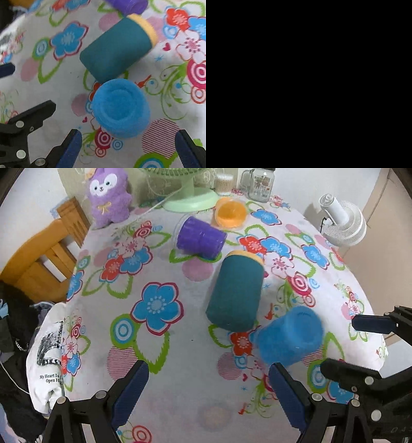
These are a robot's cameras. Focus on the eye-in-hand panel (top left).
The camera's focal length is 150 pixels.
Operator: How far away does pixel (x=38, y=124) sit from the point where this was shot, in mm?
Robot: Around 123 mm.
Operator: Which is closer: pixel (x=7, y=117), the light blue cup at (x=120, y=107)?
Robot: The light blue cup at (x=120, y=107) is closer to the camera.
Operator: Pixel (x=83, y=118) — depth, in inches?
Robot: It's about 9.2 in away.
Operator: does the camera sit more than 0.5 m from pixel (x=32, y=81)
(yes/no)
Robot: no
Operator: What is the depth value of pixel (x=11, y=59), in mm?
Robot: Close to 335 mm.
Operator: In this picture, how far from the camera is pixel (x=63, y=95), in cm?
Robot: That's 25.6 cm.
